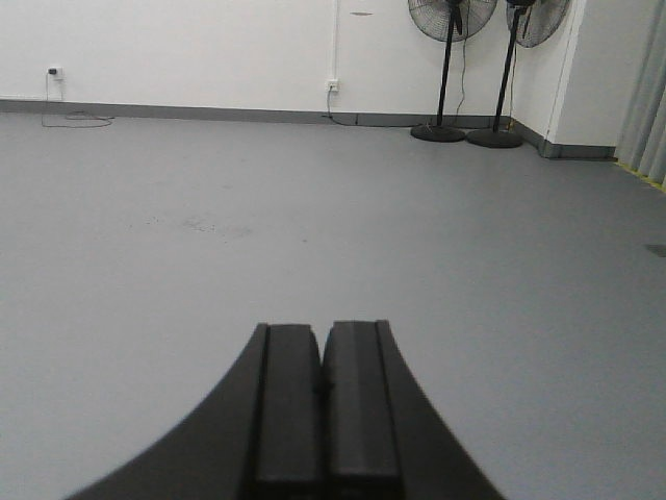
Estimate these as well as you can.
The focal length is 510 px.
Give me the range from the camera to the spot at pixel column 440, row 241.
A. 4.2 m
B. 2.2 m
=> B. 2.2 m
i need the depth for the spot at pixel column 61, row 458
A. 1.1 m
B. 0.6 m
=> A. 1.1 m
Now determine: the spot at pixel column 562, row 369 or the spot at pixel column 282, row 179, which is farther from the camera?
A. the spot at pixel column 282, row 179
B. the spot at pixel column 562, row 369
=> A. the spot at pixel column 282, row 179
